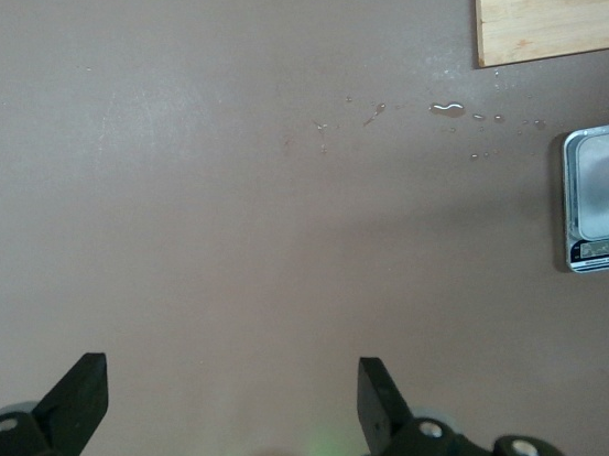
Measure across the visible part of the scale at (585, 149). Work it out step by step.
True size ≈ 20.2 cm
Edge pixels: (585, 129), (585, 272)
Size in pixels = 272 - 129 = 143 px
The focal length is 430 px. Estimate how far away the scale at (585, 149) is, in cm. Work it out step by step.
Depth = focal length × true size / size in pixels = 430 × 20.2 / 143 = 60.7 cm
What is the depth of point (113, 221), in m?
0.625
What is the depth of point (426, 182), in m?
0.604
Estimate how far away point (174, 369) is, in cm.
67.0
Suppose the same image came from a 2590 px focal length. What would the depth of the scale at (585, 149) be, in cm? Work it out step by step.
Depth = focal length × true size / size in pixels = 2590 × 20.2 / 143 = 365.9 cm
